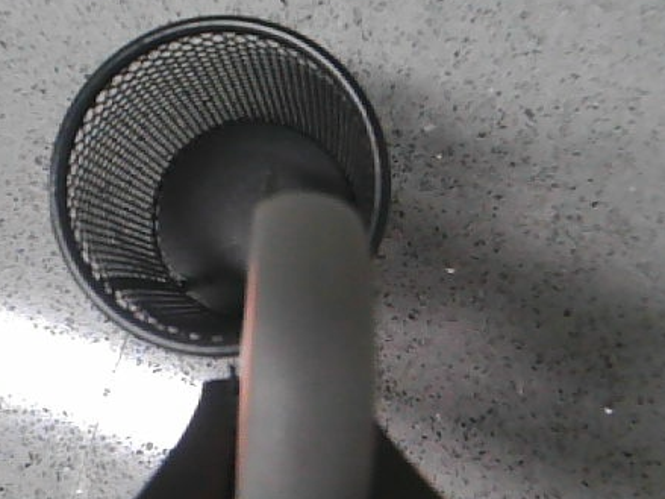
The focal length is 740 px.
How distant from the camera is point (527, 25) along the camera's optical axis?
0.294m

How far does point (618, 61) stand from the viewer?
29.2 centimetres

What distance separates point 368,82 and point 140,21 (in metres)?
0.096

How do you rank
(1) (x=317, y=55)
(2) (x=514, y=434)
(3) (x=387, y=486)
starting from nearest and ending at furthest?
(3) (x=387, y=486) → (1) (x=317, y=55) → (2) (x=514, y=434)

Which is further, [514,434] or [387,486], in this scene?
[514,434]

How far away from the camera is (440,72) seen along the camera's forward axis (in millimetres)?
293

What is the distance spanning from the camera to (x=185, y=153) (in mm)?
281

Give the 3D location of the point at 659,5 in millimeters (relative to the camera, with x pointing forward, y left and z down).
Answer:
(294, -125, -94)

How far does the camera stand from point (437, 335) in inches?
11.15

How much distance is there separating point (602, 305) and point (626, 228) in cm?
3.0

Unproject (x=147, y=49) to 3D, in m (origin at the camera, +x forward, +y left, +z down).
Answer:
(0.194, 0.049, -0.053)

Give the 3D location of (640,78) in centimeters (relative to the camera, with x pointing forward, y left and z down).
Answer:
(29.2, -11.6, -6.5)

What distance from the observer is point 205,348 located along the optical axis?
186mm

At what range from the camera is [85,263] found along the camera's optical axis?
190 millimetres

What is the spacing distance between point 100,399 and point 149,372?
2.1cm

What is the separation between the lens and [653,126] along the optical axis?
29.0 cm

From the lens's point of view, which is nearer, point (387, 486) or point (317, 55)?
point (387, 486)

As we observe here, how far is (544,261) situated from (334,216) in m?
0.226

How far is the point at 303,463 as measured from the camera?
6.2 cm

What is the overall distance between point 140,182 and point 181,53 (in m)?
0.068

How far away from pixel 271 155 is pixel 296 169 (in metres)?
0.011

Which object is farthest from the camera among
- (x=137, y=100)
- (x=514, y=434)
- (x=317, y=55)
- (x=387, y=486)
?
(x=514, y=434)
